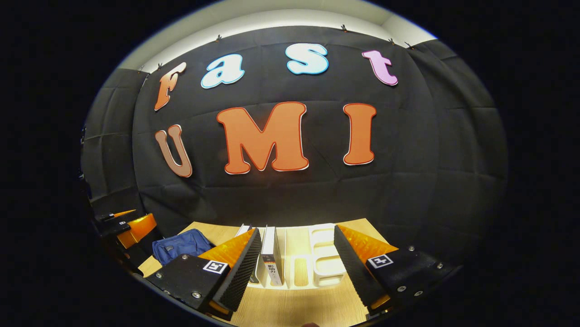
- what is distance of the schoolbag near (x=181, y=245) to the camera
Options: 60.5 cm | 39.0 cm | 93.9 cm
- 39.0 cm
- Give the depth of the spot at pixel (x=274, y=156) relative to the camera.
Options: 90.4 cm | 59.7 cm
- 59.7 cm
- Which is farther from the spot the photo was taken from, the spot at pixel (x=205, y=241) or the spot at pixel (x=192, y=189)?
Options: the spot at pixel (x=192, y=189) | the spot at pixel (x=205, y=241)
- the spot at pixel (x=192, y=189)
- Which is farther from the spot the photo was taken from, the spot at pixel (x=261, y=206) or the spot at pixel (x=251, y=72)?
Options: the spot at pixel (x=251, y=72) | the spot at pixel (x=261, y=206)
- the spot at pixel (x=261, y=206)
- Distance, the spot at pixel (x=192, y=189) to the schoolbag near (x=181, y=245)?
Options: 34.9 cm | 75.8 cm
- 34.9 cm
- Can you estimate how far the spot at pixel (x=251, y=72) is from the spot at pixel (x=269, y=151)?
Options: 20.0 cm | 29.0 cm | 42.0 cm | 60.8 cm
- 42.0 cm
